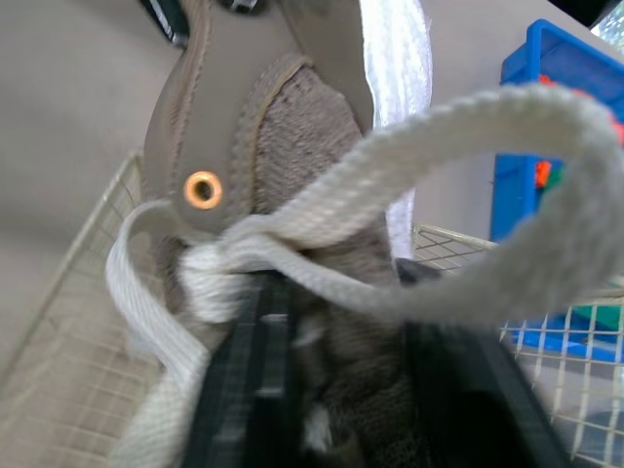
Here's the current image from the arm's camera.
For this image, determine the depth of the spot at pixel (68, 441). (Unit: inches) 10 inches
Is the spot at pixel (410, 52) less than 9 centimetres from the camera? no
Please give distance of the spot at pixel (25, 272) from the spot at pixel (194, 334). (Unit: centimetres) 25 centimetres
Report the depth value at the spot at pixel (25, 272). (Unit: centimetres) 26 centimetres
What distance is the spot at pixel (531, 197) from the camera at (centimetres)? 35 centimetres
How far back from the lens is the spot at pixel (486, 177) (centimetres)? 41 centimetres
